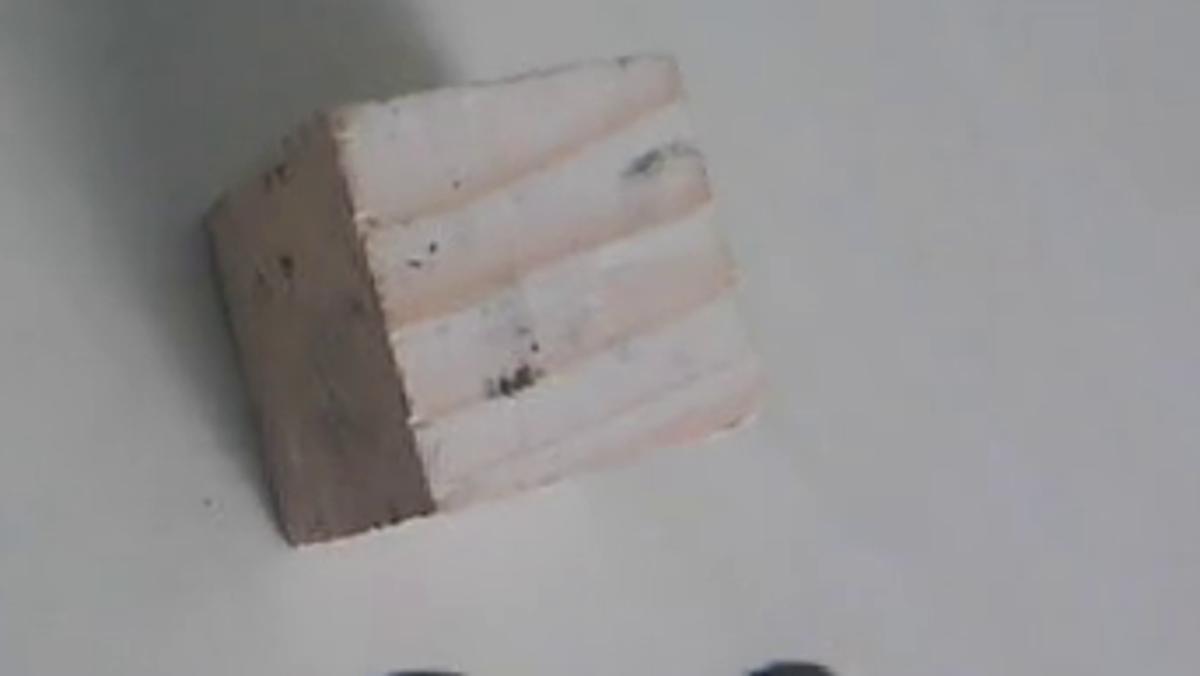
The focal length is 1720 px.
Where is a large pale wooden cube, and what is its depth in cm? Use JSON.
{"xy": [474, 278], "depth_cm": 20.3}
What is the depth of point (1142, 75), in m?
0.342
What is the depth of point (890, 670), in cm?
28.3
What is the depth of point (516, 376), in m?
0.203
